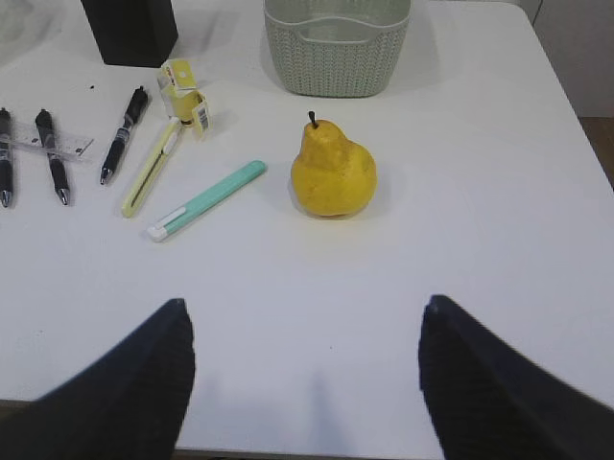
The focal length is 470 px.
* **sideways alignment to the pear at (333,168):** 3 cm right
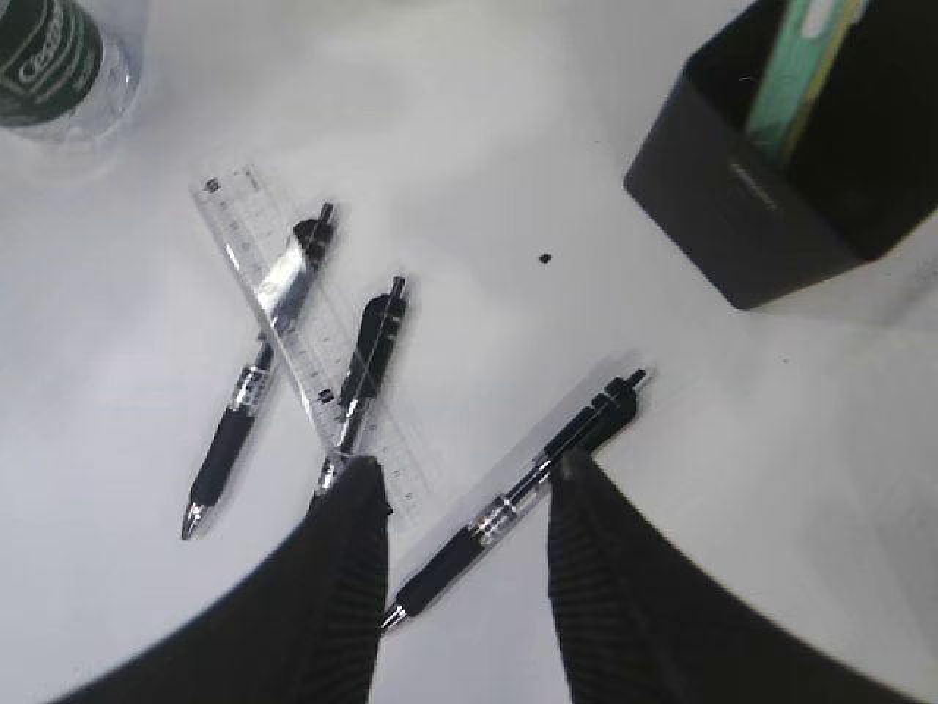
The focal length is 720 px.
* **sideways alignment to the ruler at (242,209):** 9 cm left
